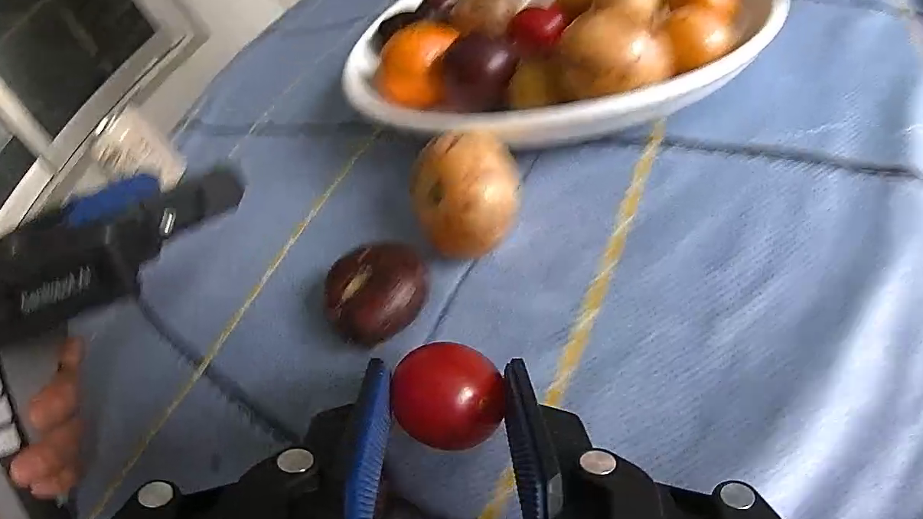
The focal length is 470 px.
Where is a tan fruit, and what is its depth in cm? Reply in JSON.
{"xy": [464, 179], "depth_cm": 15.8}
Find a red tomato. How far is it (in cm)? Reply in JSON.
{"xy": [447, 393], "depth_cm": 11.2}
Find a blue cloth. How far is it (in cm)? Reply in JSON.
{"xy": [826, 321], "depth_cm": 11.1}
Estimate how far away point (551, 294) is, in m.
0.160
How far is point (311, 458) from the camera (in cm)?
7.7
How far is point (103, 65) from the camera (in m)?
1.078
